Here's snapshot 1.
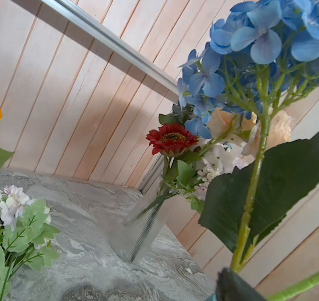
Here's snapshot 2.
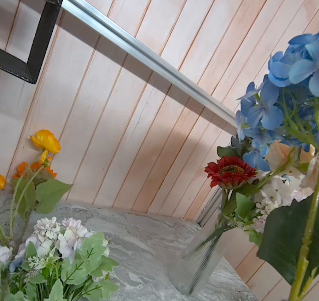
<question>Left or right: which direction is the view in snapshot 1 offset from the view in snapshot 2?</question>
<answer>Right.</answer>
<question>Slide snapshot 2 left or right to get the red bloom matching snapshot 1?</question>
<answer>Left.</answer>
